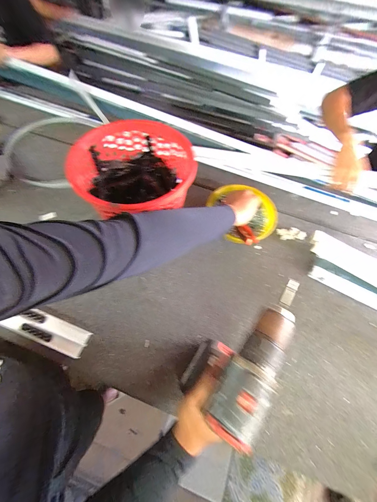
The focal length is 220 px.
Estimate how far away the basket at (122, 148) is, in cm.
48.9
